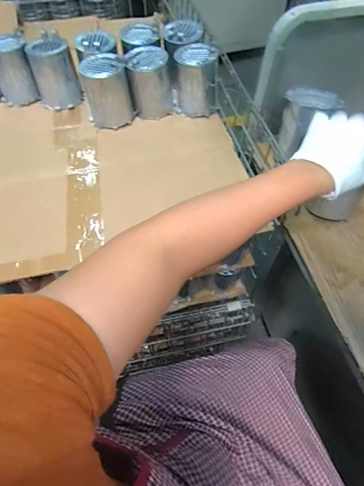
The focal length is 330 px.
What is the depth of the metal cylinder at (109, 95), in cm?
69.1
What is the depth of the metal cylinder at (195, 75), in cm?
71.3
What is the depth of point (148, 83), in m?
0.67
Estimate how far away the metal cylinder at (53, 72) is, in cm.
72.6
